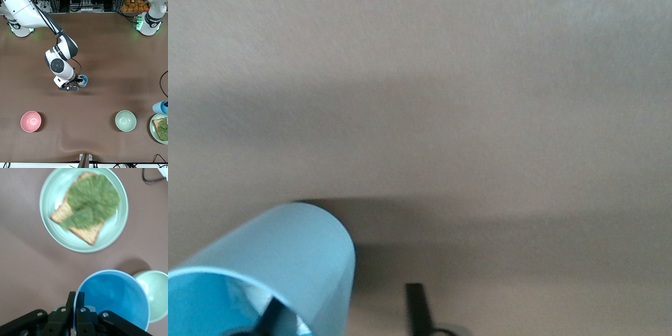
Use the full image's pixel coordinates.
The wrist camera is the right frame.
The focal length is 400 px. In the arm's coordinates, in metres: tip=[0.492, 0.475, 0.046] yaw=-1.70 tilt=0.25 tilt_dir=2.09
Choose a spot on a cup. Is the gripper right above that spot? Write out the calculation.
Cup: pixel (282, 253)
Going straight down, the gripper lands at: (351, 302)
Offset right in the picture ≈ -0.022 m
Offset up in the picture ≈ 0.026 m
Picture right, in the arm's axes = (cos(yaw), sin(yaw)) = (cos(-1.70), sin(-1.70)) = (-0.129, -0.992)
Picture up, in the arm's axes = (-sin(yaw), cos(yaw)) = (0.992, -0.129)
Move = offset right × picture right + offset up × picture up = -0.022 × (-0.129, -0.992) + 0.026 × (0.992, -0.129) = (0.029, 0.018) m
New position = tip + move = (0.492, 0.475) + (0.029, 0.018) = (0.521, 0.493) m
Distance to move = √(0.029² + 0.018²) = 0.034 m
Lined up (within 0.02 m)? 0.034 ≥ 0.02, so no
